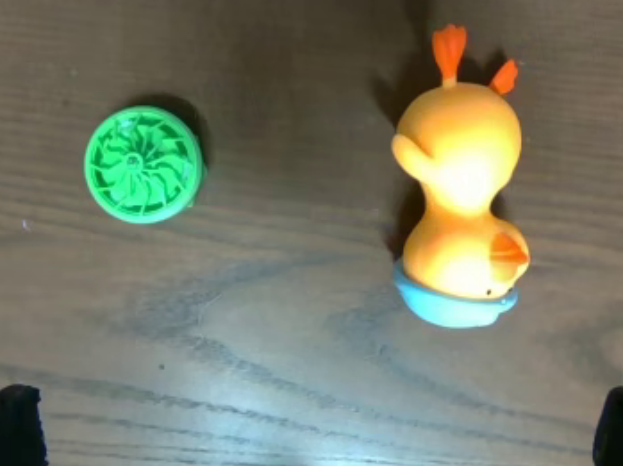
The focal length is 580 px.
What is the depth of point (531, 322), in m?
0.283
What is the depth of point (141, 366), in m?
0.281
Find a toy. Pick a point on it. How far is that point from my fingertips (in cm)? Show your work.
Where the fingertips would meet: at (306, 419), depth ≈ 9.5 cm
Toy: at (456, 143), depth ≈ 23.5 cm
Forward = object depth - fingertip depth = 23.5 - 9.5 = 14.0 cm
Right of the fingertips ≈ 5.9 cm
Down from the fingertips ≈ -6.2 cm
Straight-line distance = √(forward² + right² + down²) = √(14.0² + 5.9² + (-6.2)²) = 16.4 cm
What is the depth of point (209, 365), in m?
0.282
